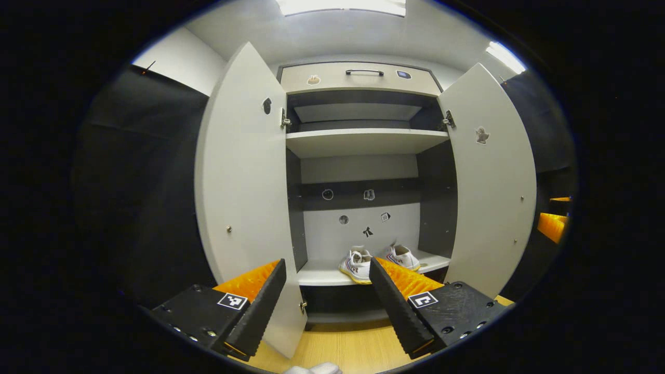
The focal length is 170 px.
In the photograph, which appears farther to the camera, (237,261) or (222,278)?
(237,261)

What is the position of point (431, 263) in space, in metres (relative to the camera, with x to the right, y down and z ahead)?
(0.327, 0.277, 0.425)

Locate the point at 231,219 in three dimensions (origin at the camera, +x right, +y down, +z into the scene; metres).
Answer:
(-0.120, 0.042, 0.170)

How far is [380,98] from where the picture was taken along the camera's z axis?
43.2cm

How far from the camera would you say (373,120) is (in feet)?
2.124

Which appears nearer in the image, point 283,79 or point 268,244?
point 268,244

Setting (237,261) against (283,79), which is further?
(283,79)

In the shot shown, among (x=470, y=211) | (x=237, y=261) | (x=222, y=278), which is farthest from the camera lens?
(x=470, y=211)

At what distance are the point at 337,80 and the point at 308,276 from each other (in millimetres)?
668

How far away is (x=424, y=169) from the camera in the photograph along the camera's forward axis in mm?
587

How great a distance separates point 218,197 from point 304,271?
18.22 inches

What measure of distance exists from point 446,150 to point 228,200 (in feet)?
1.853

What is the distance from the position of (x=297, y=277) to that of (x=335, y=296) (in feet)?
1.060

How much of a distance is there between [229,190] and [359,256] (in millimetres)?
404

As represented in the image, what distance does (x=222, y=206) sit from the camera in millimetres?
155

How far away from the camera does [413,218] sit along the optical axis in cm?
65.3

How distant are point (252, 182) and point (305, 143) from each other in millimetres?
257

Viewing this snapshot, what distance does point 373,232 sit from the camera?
64.9 cm

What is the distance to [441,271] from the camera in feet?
1.352

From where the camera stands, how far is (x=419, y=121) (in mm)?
533

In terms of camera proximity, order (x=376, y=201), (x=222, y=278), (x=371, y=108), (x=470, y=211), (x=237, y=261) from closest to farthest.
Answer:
(x=222, y=278) < (x=237, y=261) < (x=470, y=211) < (x=371, y=108) < (x=376, y=201)

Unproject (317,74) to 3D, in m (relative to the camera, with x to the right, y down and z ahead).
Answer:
(-0.043, -0.389, 0.383)

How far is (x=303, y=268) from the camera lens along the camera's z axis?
1.724 ft
